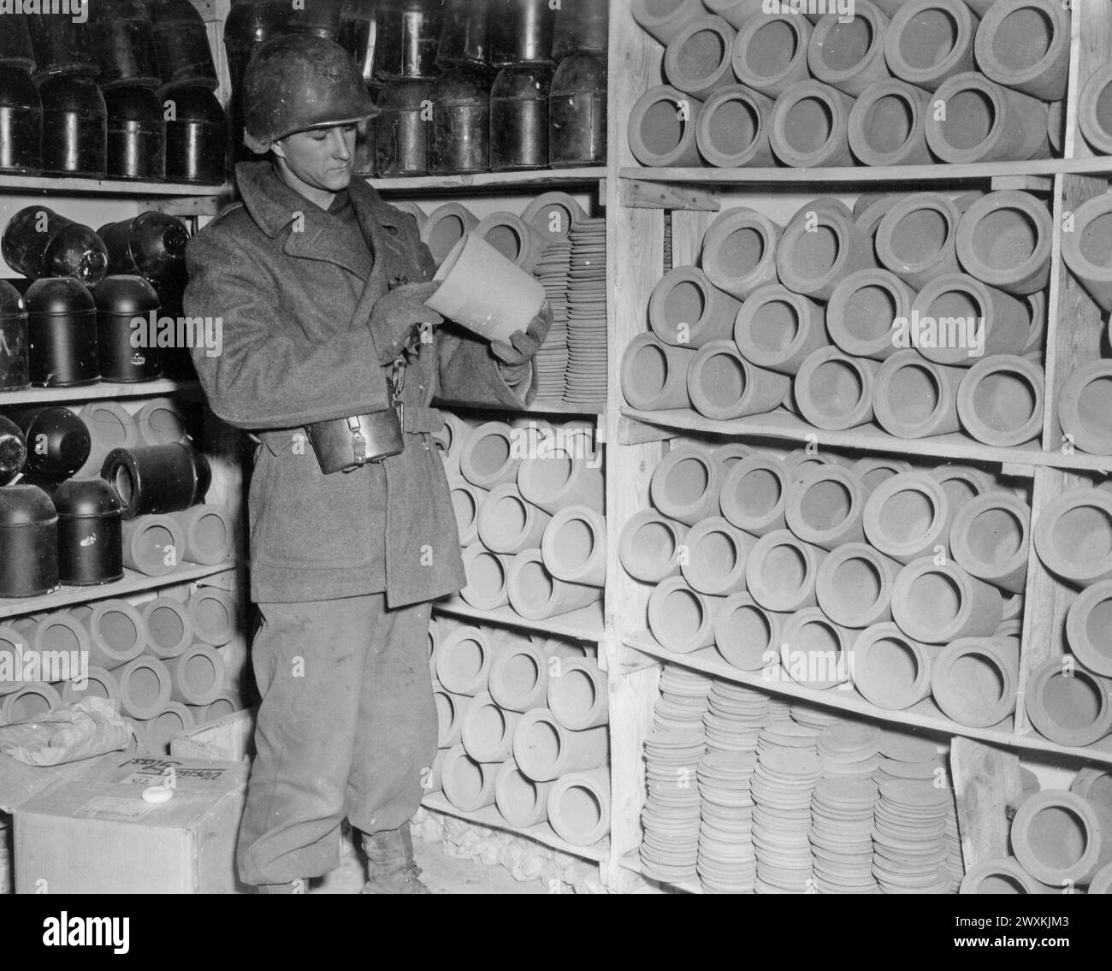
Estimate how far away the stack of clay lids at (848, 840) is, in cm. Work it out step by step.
Edge pixels: (846, 774), (841, 892)
Physical size ≈ 32.6 cm
Size in pixels = √((846 - 841)² + (892 - 774)²) = 118 px
Focal length ≈ 1170 px
Depth = focal length × physical size / size in pixels = 1170 × 32.6 / 118 = 323.2 cm
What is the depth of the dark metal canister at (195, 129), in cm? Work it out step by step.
Edge pixels: (194, 86), (198, 184)
Physical size ≈ 34.9 cm
Size in pixels = √((198 - 194)² + (184 - 86)²) = 98 px
Depth = focal length × physical size / size in pixels = 1170 × 34.9 / 98 = 416.7 cm
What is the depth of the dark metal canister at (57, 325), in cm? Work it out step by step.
Edge pixels: (58, 277), (66, 387)
Physical size ≈ 35.9 cm
Size in pixels = √((66 - 58)² + (387 - 277)²) = 110 px
Depth = focal length × physical size / size in pixels = 1170 × 35.9 / 110 = 381.8 cm
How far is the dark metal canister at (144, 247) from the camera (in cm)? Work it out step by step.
Edge pixels: (97, 233), (190, 233)
Physical size ≈ 32.9 cm
Size in pixels = 190 - 97 = 93 px
Depth = focal length × physical size / size in pixels = 1170 × 32.9 / 93 = 413.9 cm
